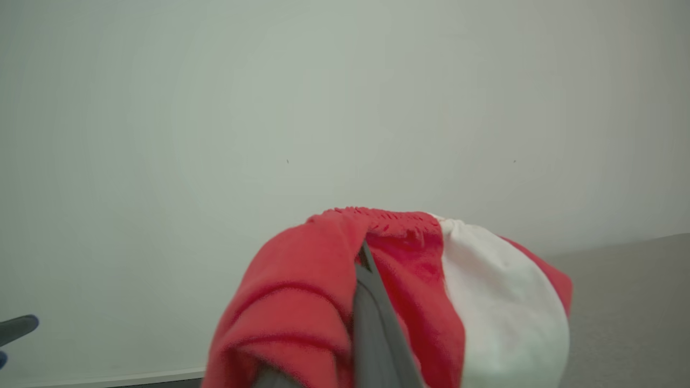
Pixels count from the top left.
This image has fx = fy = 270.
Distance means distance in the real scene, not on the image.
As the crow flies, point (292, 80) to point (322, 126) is 4.3 in.
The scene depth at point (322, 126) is 22.7 in.
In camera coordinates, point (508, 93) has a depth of 22.8 in.
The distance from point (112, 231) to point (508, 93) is 38.1 in.
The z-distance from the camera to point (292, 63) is 21.2 in.
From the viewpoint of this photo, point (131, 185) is 22.7 in away.
